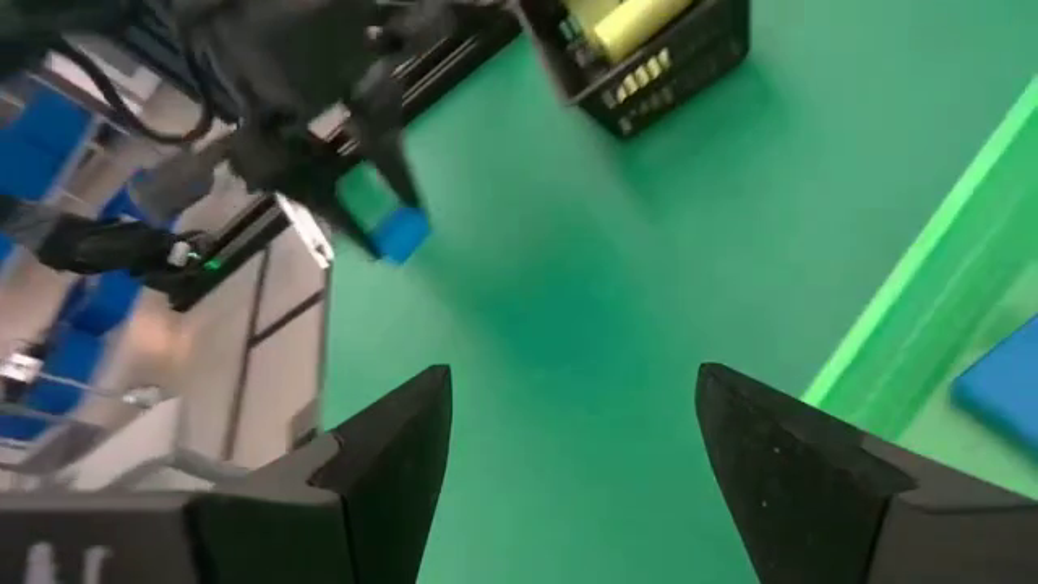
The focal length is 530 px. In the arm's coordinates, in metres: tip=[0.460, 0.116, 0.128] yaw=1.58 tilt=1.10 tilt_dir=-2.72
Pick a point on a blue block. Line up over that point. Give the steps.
Blue block: pixel (996, 386)
Going straight down, the gripper lands at: (762, 499)
Gap right in the picture ≈ 0.077 m
Gap up in the picture ≈ 0.019 m
Picture right, in the arm's axes = (cos(yaw), sin(yaw)) = (cos(1.58), sin(1.58)) = (-0.009, 1.000)
Picture up, in the arm's axes = (-sin(yaw), cos(yaw)) = (-1.000, -0.009)
Move = gap right × picture right + gap up × picture up = 0.077 × (-0.009, 1.000) + 0.019 × (-1.000, -0.009) = (-0.020, 0.077) m
Target = tip + move = (0.460, 0.116) + (-0.020, 0.077) = (0.440, 0.193) m
Length of the move = √((-0.020)² + 0.077²) = 0.080 m
Lined up to begin with (within 0.02 m)? 0.080 ≥ 0.02, so no
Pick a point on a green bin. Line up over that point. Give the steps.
Green bin: pixel (957, 297)
Going straight down, the gripper lands at: (762, 499)
Gap right in the picture ≈ 0.077 m
Gap up in the picture ≈ 0.041 m
Picture right, in the arm's axes = (cos(yaw), sin(yaw)) = (cos(1.58), sin(1.58)) = (-0.009, 1.000)
Picture up, in the arm's axes = (-sin(yaw), cos(yaw)) = (-1.000, -0.009)
Move = gap right × picture right + gap up × picture up = 0.077 × (-0.009, 1.000) + 0.041 × (-1.000, -0.009) = (-0.042, 0.077) m
Target = tip + move = (0.460, 0.116) + (-0.042, 0.077) = (0.418, 0.193) m
Length of the move = √((-0.042)² + 0.077²) = 0.088 m
Lined up to begin with (within 0.02 m)? 0.088 ≥ 0.02, so no
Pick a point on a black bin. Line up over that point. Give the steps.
Black bin: pixel (628, 94)
Going straight down, the gripper lands at: (762, 499)
Gap right in the picture ≈ -0.006 m
Gap up in the picture ≈ 0.199 m
Picture right, in the arm's axes = (cos(yaw), sin(yaw)) = (cos(1.58), sin(1.58)) = (-0.009, 1.000)
Picture up, in the arm's axes = (-sin(yaw), cos(yaw)) = (-1.000, -0.009)
Move = gap right × picture right + gap up × picture up = -0.006 × (-0.009, 1.000) + 0.199 × (-1.000, -0.009) = (-0.199, -0.008) m
Target = tip + move = (0.460, 0.116) + (-0.199, -0.008) = (0.261, 0.108) m
Length of the move = √((-0.199)² + (-0.008)²) = 0.199 m
Lined up to begin with (within 0.02 m)? 0.199 ≥ 0.02, so no
